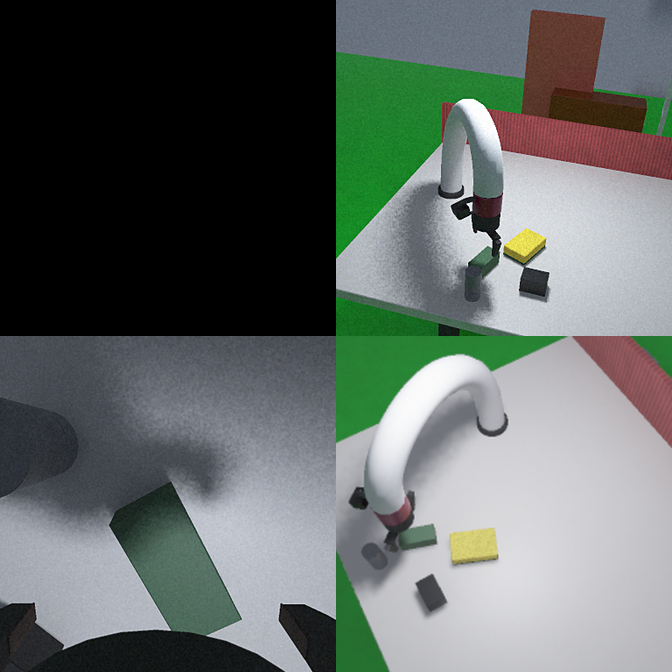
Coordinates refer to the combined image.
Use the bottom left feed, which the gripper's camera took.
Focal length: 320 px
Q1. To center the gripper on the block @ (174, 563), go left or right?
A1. The block @ (174, 563)? right.

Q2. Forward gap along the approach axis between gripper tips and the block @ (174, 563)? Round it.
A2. Something like 2 inches.

